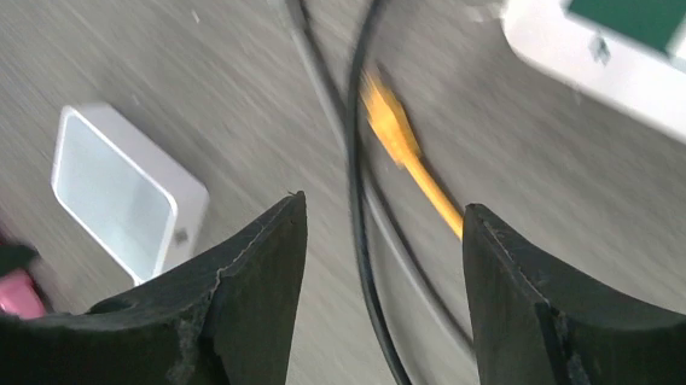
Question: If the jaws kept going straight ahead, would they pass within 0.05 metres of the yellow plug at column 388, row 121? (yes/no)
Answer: yes

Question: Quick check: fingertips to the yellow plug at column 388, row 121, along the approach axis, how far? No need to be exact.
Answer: 0.06 metres

